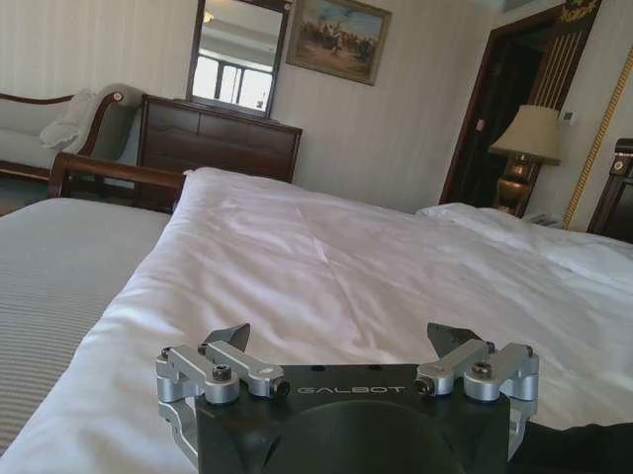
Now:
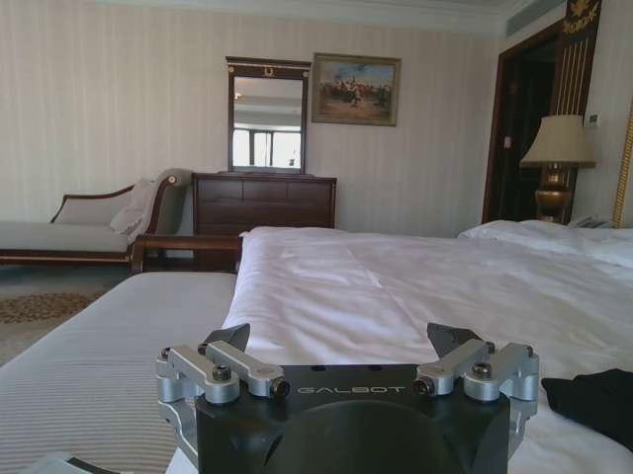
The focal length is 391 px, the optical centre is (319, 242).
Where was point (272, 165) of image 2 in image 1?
[237, 103]
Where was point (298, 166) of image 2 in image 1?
[264, 109]
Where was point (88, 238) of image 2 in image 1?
[9, 146]
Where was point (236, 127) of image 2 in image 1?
[204, 55]
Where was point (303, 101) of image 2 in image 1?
[279, 37]
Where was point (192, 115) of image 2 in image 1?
[152, 26]
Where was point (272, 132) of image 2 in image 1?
[243, 68]
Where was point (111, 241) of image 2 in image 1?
[37, 154]
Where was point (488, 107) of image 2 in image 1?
[469, 84]
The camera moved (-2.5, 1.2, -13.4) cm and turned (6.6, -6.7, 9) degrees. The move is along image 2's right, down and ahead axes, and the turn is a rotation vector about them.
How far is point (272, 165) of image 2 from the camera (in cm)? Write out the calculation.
Same point in image 1: (237, 103)
Lens distortion: small
Corrected for the turn = (237, 103) rotated by (-6.6, 6.7, -9) degrees = (269, 164)
Disparity in x = 269 - 272 = -3 px, too small to triangulate
Depth ≈ 358.9 cm
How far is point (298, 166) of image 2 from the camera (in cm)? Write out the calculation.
Same point in image 1: (264, 109)
Lens distortion: small
Corrected for the turn = (264, 109) rotated by (-6.6, 6.7, -9) degrees = (295, 165)
Disparity in x = 295 - 298 = -3 px, too small to triangulate
Depth ≈ 360.1 cm
